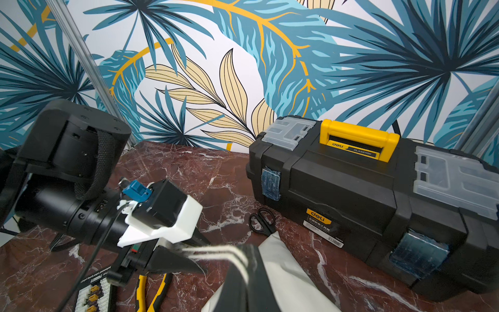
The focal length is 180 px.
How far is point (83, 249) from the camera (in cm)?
44.5
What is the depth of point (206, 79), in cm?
58.8
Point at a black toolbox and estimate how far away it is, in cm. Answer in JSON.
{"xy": [399, 199], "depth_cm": 26.2}
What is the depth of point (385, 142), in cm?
29.5
